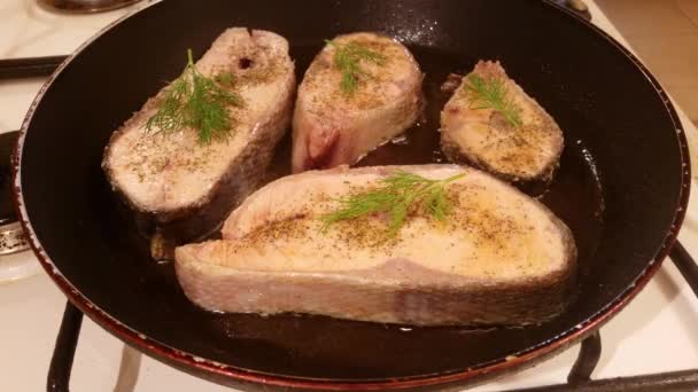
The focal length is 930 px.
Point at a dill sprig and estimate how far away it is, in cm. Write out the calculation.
Location: (396, 200)
Edge pixels: (320, 217), (464, 174)
Apparent size = √((464 − 320)² + (217 − 174)²) = 150 px
True size ≈ 6.0 cm
Depth = focal length × true size ÷ apparent size = 930 × 6.0 ÷ 150 = 37.2 cm
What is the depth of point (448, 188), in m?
0.38
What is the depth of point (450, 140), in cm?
41.6
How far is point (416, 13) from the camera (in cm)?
48.0
